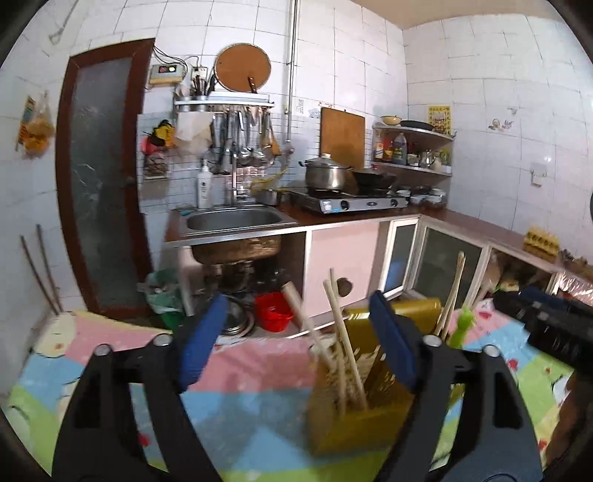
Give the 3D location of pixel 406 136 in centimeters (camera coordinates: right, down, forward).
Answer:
(95.7, -86.5, 169.4)

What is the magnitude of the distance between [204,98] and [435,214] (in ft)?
5.617

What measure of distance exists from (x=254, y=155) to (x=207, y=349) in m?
1.330

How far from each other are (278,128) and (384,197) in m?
0.821

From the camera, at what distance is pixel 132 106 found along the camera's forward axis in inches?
36.26

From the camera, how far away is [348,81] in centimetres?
150.7

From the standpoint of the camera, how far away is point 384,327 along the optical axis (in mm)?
92

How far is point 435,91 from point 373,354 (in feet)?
7.746

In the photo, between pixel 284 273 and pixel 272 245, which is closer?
pixel 272 245

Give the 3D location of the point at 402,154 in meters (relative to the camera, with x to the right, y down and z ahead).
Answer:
(0.895, -0.691, 1.702)

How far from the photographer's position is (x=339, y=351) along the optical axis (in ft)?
0.570

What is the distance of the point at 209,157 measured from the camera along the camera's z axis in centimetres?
122.2

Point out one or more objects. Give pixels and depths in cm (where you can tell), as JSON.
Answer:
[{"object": "green-handled utensil", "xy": [460, 326], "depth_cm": 16.4}, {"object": "dark-framed door", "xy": [100, 178]}, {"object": "corner shelf", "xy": [411, 148], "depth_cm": 171.2}, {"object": "steel sink", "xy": [234, 218], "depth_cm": 110.8}, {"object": "yellow utensil holder", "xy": [355, 423], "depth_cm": 12.4}, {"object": "gas stove", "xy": [348, 201], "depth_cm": 119.1}]

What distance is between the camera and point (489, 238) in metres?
0.992

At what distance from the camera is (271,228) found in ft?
3.117

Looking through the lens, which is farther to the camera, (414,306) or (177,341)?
(414,306)

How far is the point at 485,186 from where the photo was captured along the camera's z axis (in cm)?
136.9

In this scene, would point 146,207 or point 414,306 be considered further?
point 146,207
